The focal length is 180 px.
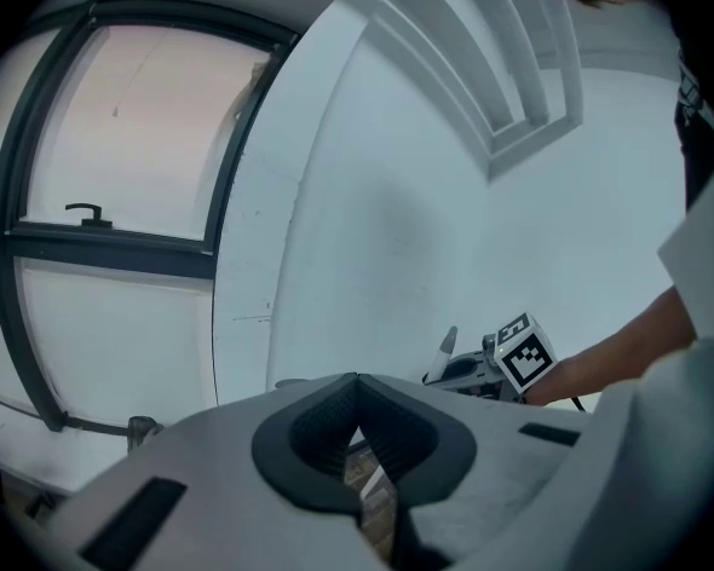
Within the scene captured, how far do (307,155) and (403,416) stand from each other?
369mm

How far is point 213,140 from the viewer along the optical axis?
1.266 ft

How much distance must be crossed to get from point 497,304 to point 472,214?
456mm

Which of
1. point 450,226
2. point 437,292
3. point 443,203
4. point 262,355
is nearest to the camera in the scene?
point 262,355

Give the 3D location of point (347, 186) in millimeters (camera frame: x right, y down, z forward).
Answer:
(-21, -224, 385)

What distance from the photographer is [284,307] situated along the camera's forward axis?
0.379 metres

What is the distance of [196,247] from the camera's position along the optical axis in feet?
1.398

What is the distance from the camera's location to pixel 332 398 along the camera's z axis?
79mm

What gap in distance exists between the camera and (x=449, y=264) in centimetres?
74.2

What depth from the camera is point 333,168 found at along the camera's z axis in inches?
13.91

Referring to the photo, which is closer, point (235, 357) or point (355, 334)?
point (235, 357)

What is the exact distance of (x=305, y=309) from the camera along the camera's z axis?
16.18 inches

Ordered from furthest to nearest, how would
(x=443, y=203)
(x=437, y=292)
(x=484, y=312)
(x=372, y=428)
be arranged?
(x=484, y=312)
(x=437, y=292)
(x=443, y=203)
(x=372, y=428)

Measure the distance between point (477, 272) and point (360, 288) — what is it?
72.9 cm

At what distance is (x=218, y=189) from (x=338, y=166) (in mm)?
361

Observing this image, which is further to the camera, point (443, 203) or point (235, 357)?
point (443, 203)

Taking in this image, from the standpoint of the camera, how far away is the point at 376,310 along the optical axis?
550 millimetres

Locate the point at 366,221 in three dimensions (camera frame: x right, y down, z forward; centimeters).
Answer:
(2.3, -15.9, 44.1)

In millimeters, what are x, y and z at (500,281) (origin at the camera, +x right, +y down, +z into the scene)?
(707, -21, 768)

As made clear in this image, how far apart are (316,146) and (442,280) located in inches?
26.22

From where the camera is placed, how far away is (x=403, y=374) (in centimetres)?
77.8

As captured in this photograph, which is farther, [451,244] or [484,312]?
[484,312]

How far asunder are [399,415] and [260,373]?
0.371 m
